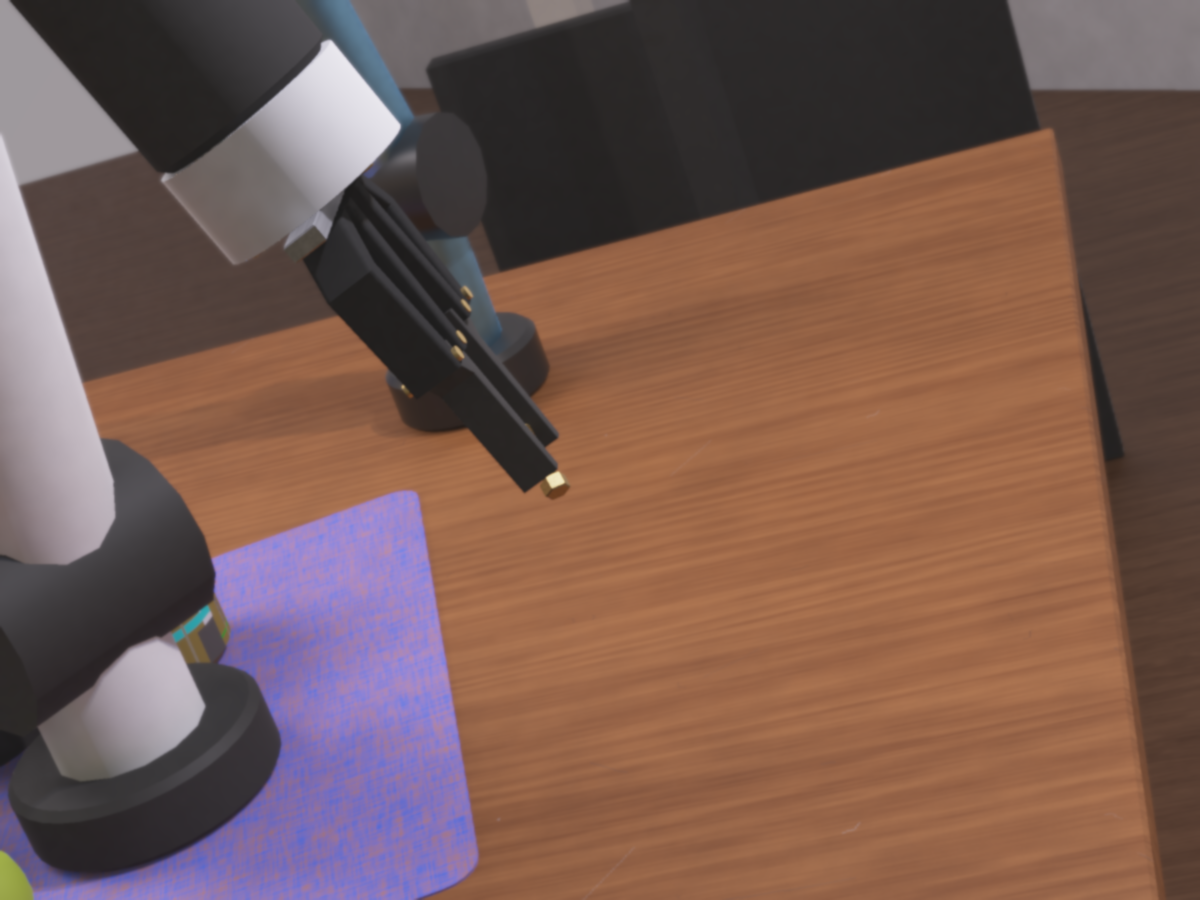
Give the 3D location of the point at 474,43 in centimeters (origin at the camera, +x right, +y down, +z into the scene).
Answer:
(-27.6, -89.5, 514.8)

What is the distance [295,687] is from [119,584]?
15.7 cm

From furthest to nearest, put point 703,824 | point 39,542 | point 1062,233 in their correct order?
1. point 1062,233
2. point 39,542
3. point 703,824

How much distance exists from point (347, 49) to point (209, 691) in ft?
1.279

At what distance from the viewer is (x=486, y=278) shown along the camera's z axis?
5.305 feet

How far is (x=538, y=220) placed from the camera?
2690mm

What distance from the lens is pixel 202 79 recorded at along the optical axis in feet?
2.199

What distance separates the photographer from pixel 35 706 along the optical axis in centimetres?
100.7

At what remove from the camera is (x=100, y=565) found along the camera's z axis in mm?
1017

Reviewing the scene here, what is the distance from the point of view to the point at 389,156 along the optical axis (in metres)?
1.329

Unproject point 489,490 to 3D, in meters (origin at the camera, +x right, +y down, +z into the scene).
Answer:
(-0.061, 0.022, 1.295)

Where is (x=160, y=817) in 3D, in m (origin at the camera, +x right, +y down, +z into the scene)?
(-0.195, 0.163, 1.036)

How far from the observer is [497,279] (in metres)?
1.608

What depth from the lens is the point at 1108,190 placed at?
3486 millimetres

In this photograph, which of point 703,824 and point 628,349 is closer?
point 703,824

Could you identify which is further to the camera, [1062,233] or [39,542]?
[1062,233]

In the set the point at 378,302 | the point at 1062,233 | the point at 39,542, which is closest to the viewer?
the point at 378,302

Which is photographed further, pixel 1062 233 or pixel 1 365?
pixel 1062 233

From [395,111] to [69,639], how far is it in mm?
436

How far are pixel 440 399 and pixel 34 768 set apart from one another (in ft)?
1.244

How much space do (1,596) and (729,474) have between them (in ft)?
1.291

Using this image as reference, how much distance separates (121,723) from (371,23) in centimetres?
451.4

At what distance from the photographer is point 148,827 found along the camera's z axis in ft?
3.401
